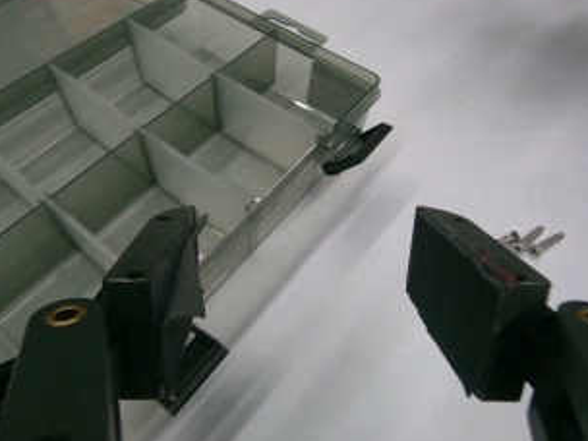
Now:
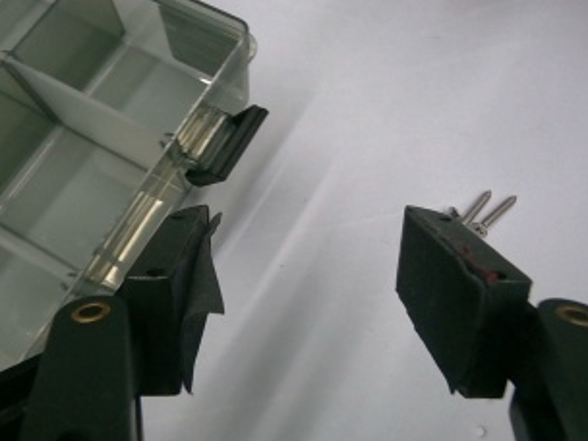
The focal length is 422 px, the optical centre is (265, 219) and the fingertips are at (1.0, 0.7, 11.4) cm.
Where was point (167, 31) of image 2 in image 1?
[310, 81]
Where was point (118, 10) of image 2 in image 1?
[277, 65]
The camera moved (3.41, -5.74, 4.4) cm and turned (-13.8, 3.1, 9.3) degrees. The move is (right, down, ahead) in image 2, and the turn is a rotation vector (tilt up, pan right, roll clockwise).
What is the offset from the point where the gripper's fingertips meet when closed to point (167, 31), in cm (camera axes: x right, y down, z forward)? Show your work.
Match in image 1: (310, 81)
Lens distortion: small
Without the rotation = (310, 81) rotated by (13.8, -3.1, -9.3) degrees = (257, -47)
Disparity in x = 257 - 167 = 90 px
Pixels from centre = 257 - 265 = -8 px
Depth = (focal length * move right - pixels from centre * move ahead) / disparity = (422 * 3.41 - (-8) * 4.4) / 90 = (1439.02 - (-35.2)) / 90 = 1474.22 / 90 = 16.4 cm
Right of the camera = (x - centre x) * depth / focal length = (167 - 265) * 16.4 / 422 = -3.8 cm
Down from the camera = (y - centre y) * depth / focal length = (31 - 219) * 16.4 / 422 = -7.3 cm
Offset = (right, down, depth) - fingertips = (-3.8, -7.3, 16.4) - (1.0, 0.7, 11.4) = (-4.8, -8.0, 5.0) cm
Between the fingers? no
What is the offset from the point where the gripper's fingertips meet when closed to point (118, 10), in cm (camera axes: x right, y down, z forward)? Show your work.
Match in image 1: (277, 65)
Lens distortion: small
Without the rotation = (277, 65) rotated by (13.8, -3.1, -9.3) degrees = (217, -62)
Disparity in x = 217 - 118 = 99 px
Pixels from centre = 217 - 265 = -48 px
Depth = (focal length * move right - pixels from centre * move ahead) / disparity = (422 * 3.41 - (-48) * 4.4) / 99 = (1439.02 - (-211.2)) / 99 = 1650.22 / 99 = 16.7 cm
Right of the camera = (x - centre x) * depth / focal length = (118 - 265) * 16.7 / 422 = -5.8 cm
Down from the camera = (y - centre y) * depth / focal length = (10 - 219) * 16.7 / 422 = -8.3 cm
Offset = (right, down, depth) - fingertips = (-5.8, -8.3, 16.7) - (1.0, 0.7, 11.4) = (-6.8, -9.0, 5.3) cm
Between the fingers? no
